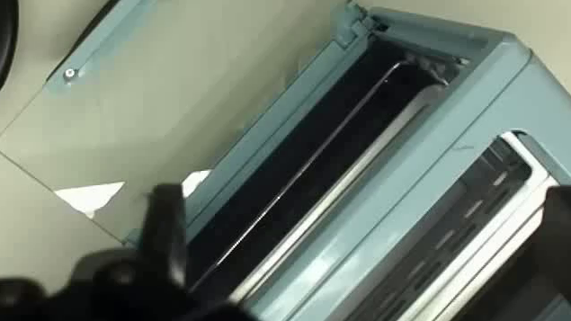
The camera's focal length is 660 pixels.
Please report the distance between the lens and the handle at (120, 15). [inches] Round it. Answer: Somewhere near 17 inches.
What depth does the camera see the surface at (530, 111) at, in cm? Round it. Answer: That's 35 centimeters.
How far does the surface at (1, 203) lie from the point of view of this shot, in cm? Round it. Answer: Roughly 49 centimeters from the viewpoint.
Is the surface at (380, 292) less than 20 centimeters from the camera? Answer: no
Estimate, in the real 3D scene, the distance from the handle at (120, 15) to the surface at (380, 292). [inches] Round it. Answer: They're about 10 inches apart.
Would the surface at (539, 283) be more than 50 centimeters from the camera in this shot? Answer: no
